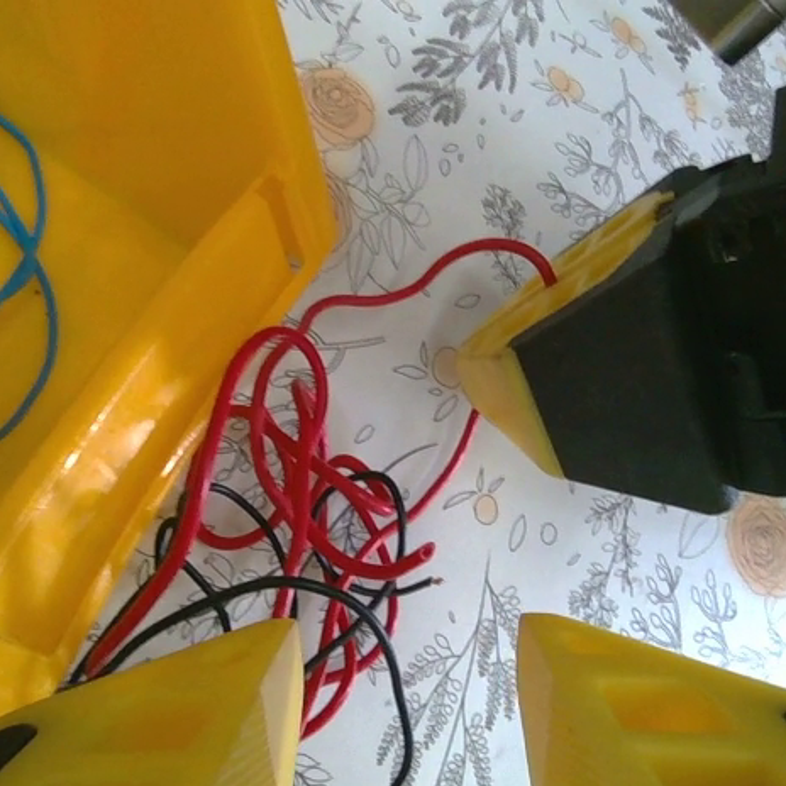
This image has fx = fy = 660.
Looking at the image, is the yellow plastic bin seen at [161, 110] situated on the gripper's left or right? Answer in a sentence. Relative to my fingers, the yellow plastic bin is on my left.
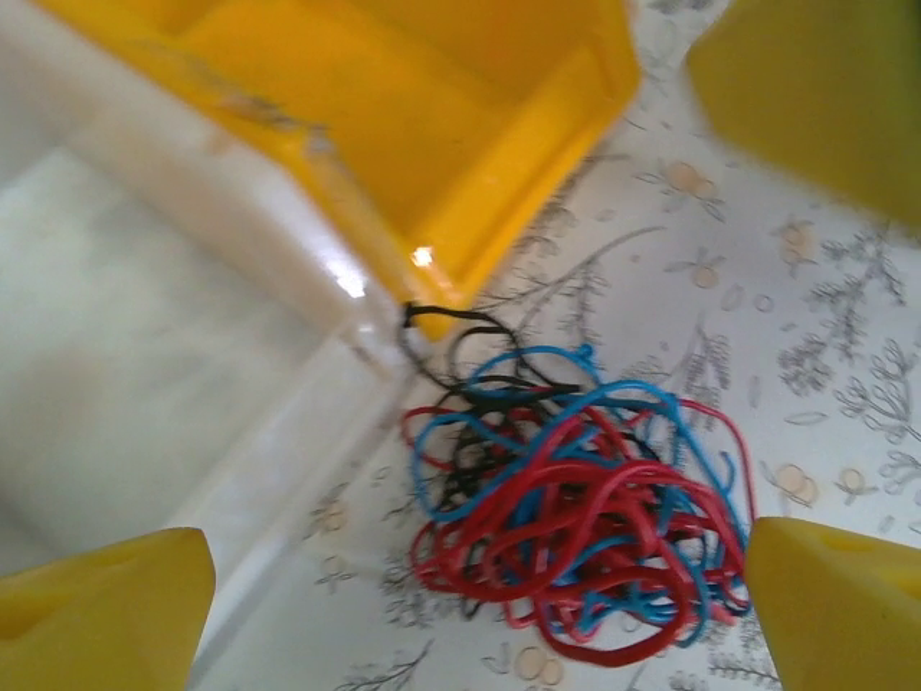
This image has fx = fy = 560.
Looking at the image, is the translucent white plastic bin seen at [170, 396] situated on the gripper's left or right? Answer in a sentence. Relative to my fingers, the translucent white plastic bin seen at [170, 396] is on my left.
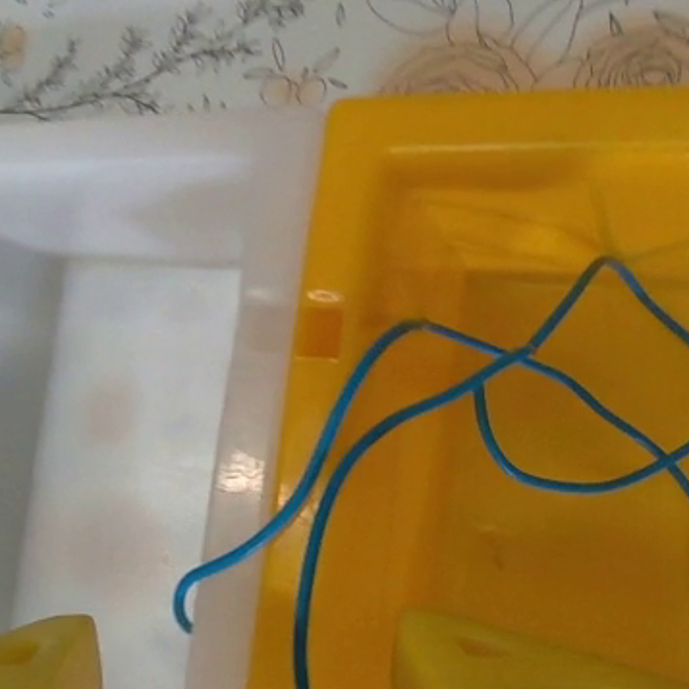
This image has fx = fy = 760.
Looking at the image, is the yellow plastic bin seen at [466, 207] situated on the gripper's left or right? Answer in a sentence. Relative to my fingers, the yellow plastic bin seen at [466, 207] is on my right.
